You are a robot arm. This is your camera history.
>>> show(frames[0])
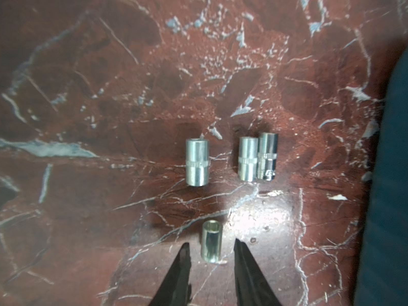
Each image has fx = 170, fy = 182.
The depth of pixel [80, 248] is 10.6cm.
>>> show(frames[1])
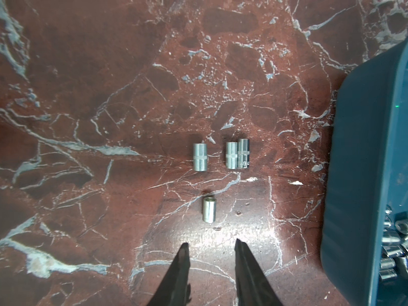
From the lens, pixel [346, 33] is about 17.0cm away.
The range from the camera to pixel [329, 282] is 18.7cm.
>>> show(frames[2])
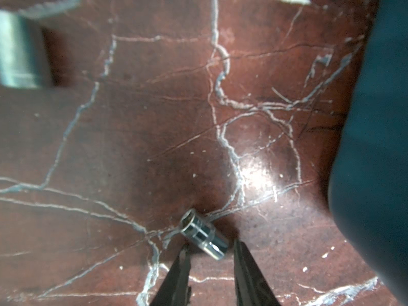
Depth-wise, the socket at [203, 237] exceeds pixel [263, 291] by 2.5cm.
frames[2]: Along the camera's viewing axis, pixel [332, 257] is 10.5cm out.
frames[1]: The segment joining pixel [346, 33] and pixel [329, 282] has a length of 25.5cm.
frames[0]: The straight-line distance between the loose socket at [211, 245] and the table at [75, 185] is 8.3cm.
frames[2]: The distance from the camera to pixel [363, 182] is 5.9cm.
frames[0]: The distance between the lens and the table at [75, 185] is 10.0cm.
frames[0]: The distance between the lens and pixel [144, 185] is 10.3cm.
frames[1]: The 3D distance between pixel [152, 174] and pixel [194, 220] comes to 5.8cm.
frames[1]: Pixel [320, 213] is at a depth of 18.0cm.
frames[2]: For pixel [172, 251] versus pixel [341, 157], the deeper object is pixel [172, 251].
